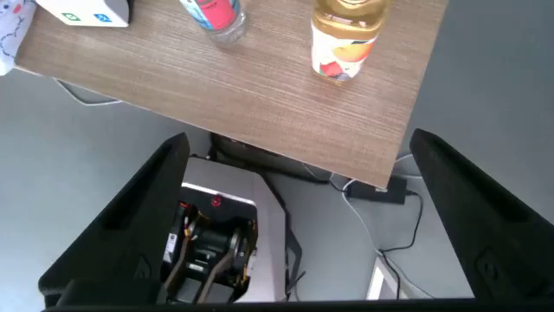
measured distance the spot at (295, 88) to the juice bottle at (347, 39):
13.6 cm
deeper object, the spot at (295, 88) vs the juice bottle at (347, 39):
The spot at (295, 88)
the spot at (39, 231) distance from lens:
114.3 cm
